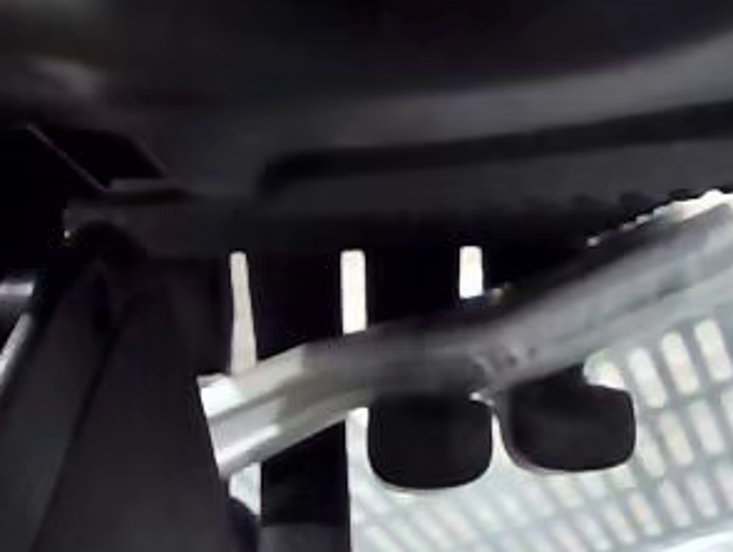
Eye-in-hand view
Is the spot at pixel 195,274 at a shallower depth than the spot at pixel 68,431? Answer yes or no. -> no
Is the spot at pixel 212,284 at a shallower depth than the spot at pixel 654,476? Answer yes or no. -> yes
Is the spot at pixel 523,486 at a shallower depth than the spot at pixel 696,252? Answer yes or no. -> no
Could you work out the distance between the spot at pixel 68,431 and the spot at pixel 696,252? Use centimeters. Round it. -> about 8 cm
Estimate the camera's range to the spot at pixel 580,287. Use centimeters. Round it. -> about 11 cm
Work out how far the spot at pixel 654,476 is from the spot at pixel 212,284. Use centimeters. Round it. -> about 30 cm
